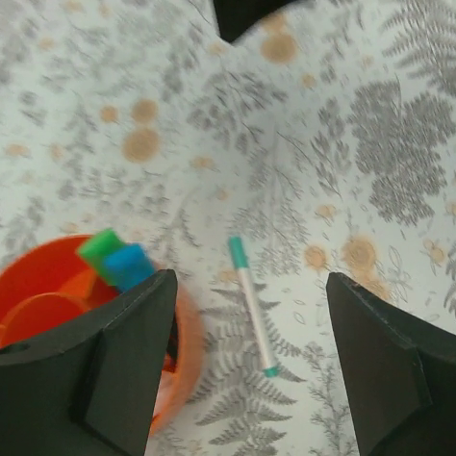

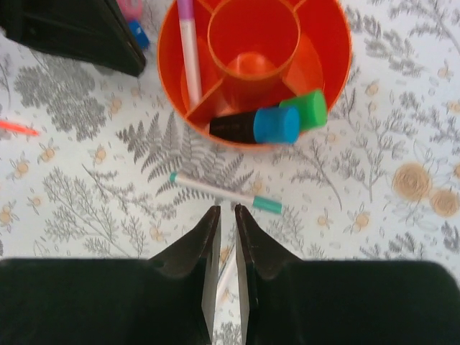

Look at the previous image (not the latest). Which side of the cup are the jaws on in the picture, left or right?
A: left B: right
B
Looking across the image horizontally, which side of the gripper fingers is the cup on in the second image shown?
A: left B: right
B
